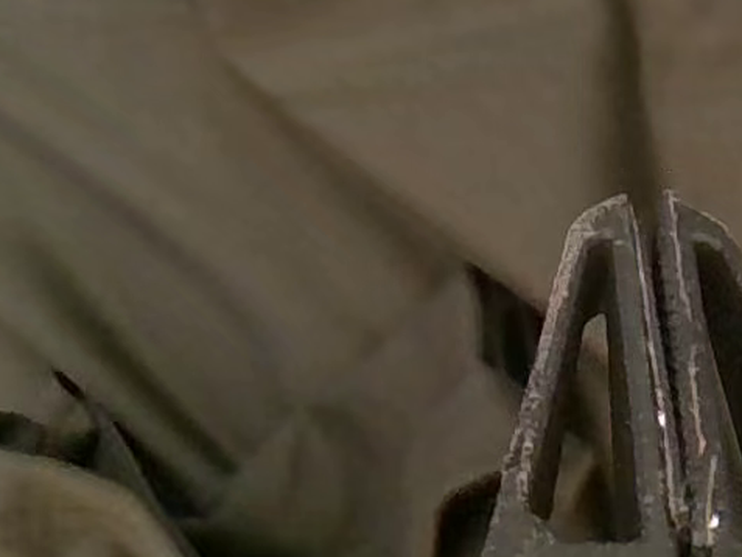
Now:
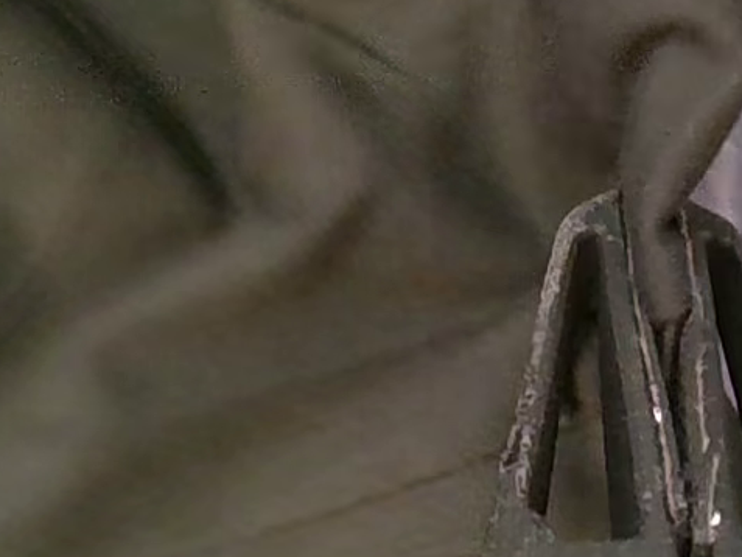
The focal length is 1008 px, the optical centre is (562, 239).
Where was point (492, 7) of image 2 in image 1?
out of view
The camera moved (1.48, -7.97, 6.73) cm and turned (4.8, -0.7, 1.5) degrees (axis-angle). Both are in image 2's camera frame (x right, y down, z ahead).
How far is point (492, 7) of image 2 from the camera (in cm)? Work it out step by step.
Match in image 1: out of view, so can't triangulate
Depth ~ 12.6 cm
